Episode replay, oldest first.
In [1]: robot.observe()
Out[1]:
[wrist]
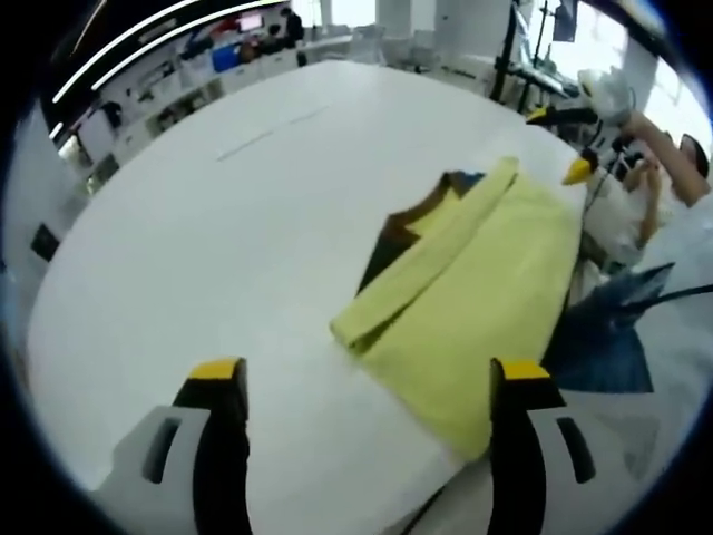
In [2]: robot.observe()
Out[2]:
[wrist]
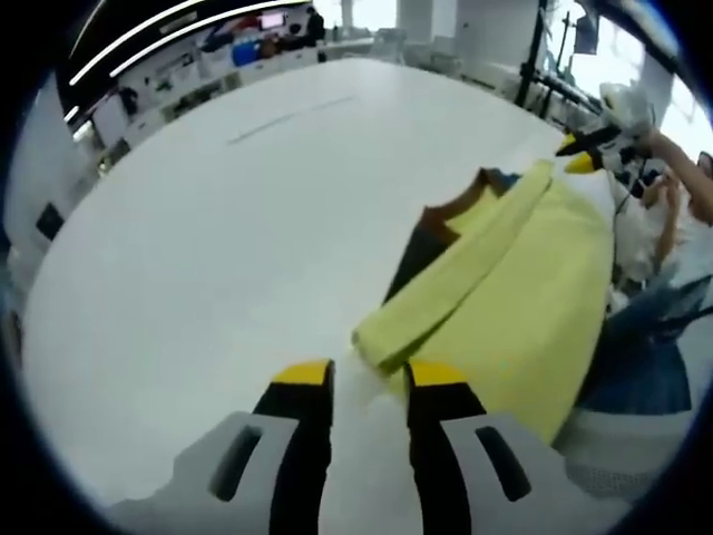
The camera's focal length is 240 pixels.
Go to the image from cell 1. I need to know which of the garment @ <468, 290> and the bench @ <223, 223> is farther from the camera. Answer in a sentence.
The bench is farther.
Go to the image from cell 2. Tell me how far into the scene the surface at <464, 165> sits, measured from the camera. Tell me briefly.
Around 0.272 m.
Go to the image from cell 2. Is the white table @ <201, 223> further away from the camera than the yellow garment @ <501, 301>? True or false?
True
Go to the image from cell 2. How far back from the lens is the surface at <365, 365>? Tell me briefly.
0.147 m from the camera.
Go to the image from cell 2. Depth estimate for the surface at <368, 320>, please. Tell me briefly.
About 0.142 m.
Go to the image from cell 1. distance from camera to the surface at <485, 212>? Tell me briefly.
Maybe 0.265 m.
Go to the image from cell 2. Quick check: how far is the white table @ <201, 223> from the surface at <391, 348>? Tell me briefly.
About 0.248 m apart.
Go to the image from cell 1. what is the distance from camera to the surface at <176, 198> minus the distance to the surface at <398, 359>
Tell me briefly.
Approximately 0.134 m.
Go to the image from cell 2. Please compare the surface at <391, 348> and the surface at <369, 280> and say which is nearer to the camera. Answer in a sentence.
It looks like the surface at <391, 348> is nearer.
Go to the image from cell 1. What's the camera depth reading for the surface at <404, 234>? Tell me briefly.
Maybe 0.242 m.
